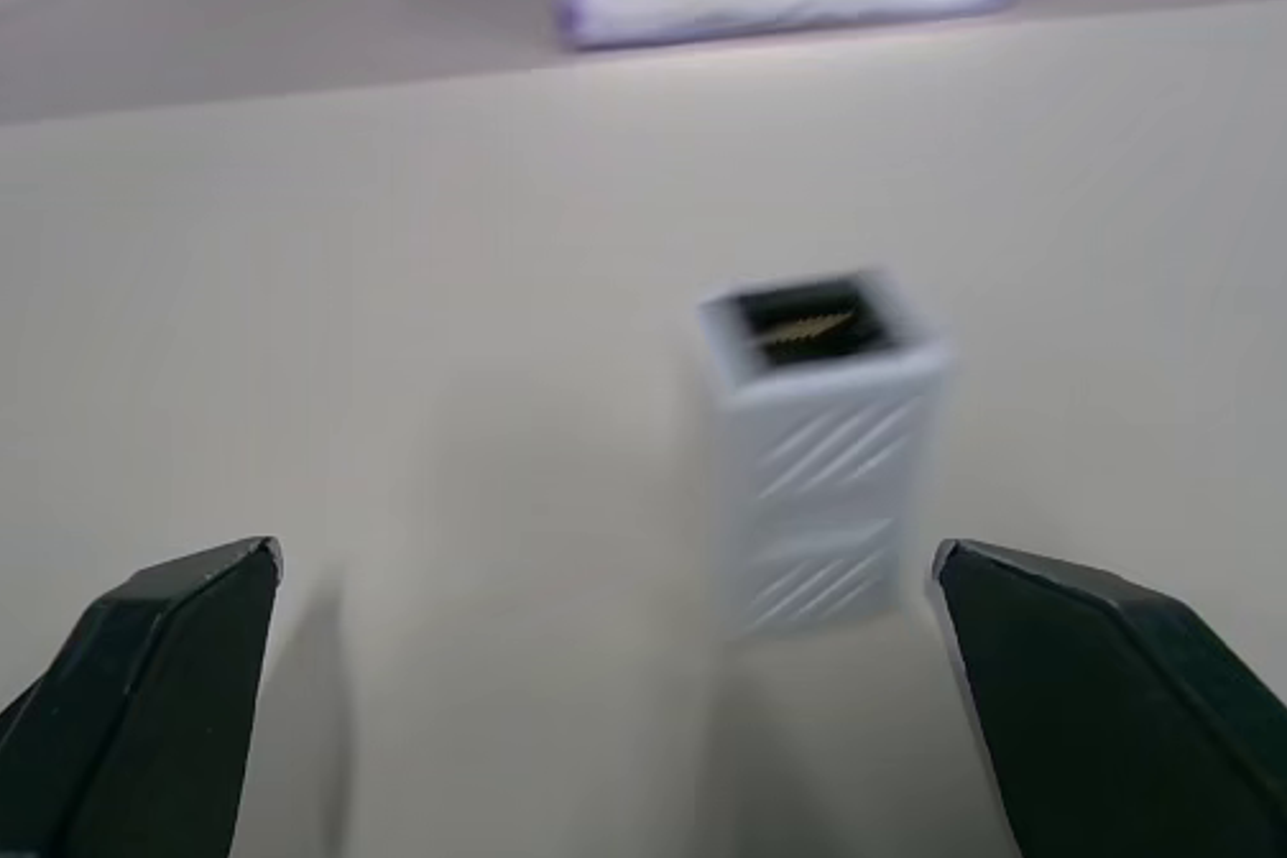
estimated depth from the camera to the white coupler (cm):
9.9
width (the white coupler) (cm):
2.0
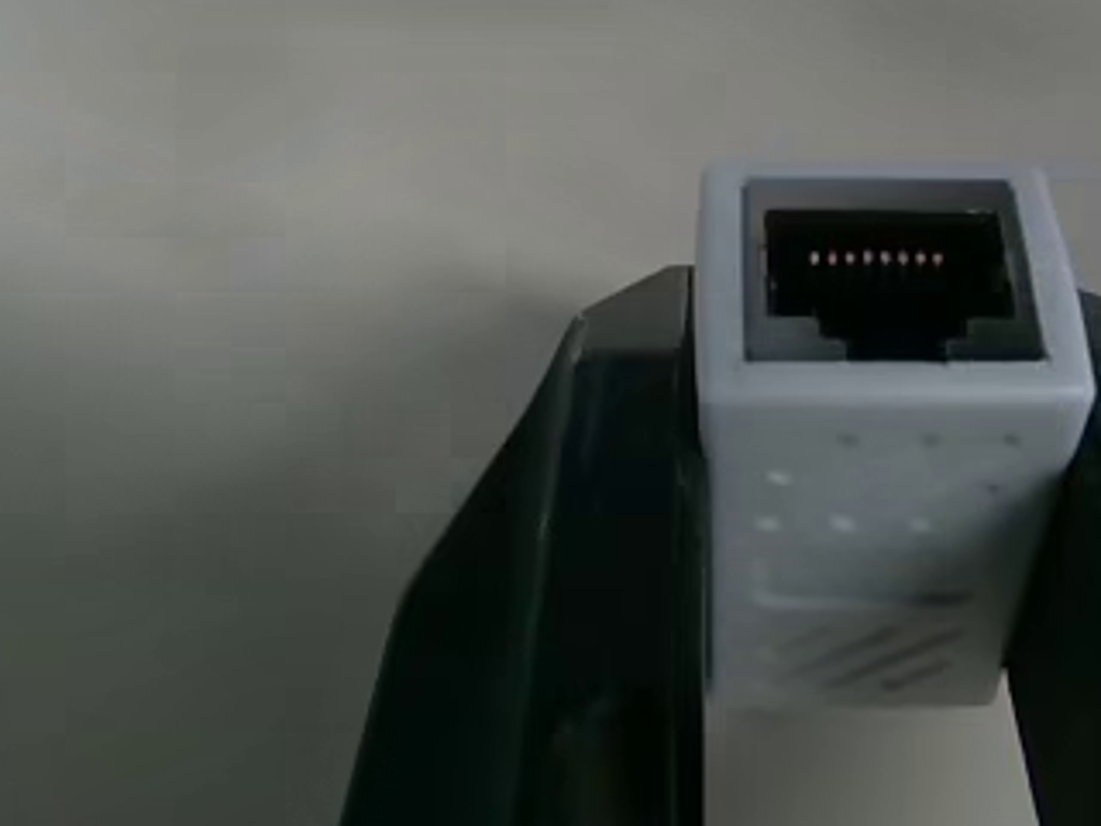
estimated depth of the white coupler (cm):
6.9
